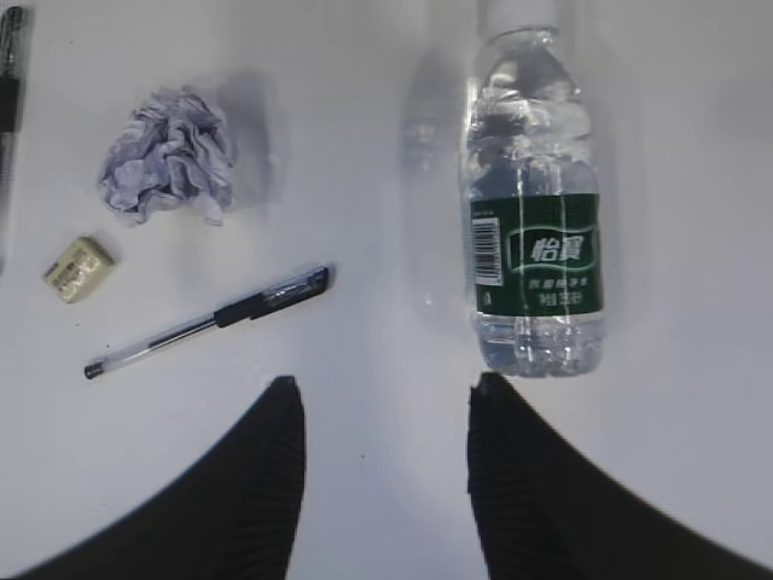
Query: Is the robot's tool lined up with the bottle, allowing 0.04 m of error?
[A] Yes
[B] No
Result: B
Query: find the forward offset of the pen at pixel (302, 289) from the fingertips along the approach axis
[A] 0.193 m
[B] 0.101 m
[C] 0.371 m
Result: A
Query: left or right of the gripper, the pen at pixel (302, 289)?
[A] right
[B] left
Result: B
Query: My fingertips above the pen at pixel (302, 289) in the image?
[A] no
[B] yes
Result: A
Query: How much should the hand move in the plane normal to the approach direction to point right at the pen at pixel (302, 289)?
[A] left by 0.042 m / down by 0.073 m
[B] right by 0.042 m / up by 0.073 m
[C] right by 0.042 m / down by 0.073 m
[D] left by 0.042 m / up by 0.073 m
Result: A
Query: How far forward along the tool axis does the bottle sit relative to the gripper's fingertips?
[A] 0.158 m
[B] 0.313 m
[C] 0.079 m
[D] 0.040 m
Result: A
